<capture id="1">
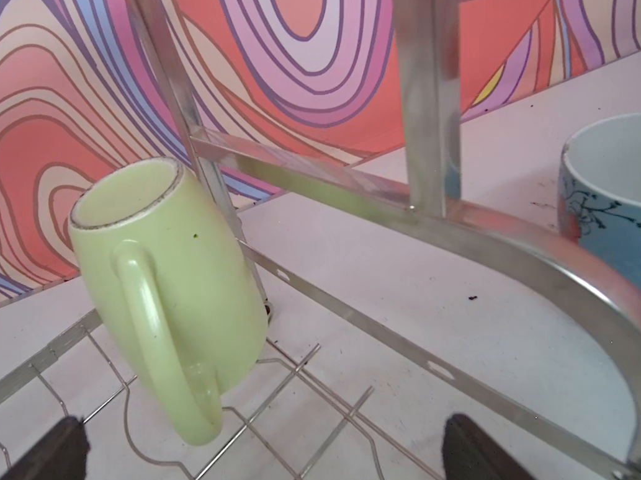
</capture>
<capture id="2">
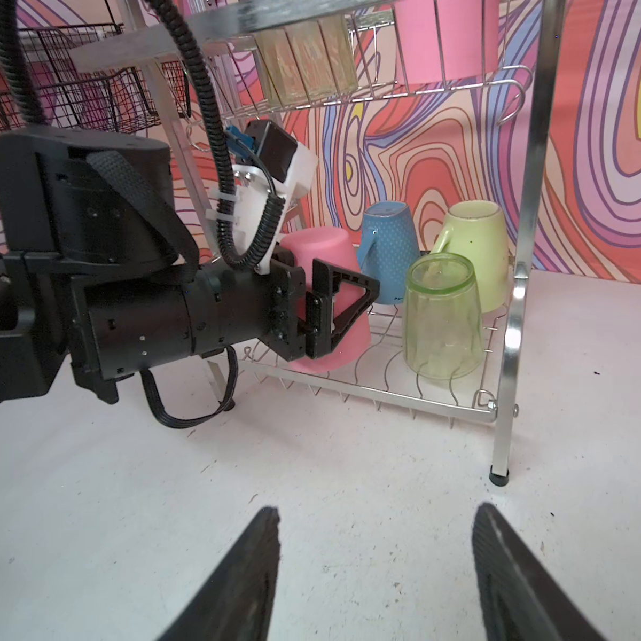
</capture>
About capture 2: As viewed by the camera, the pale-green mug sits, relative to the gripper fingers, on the right.
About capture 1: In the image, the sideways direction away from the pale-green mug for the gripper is right.
